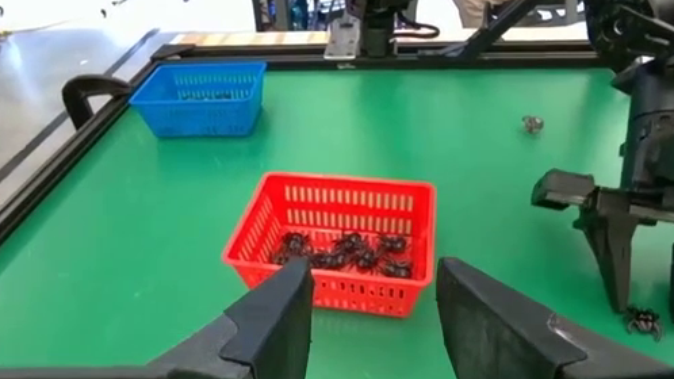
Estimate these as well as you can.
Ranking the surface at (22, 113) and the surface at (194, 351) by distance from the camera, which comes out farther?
the surface at (22, 113)
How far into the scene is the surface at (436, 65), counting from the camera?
0.704 m
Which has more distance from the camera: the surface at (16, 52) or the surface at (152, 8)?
the surface at (152, 8)
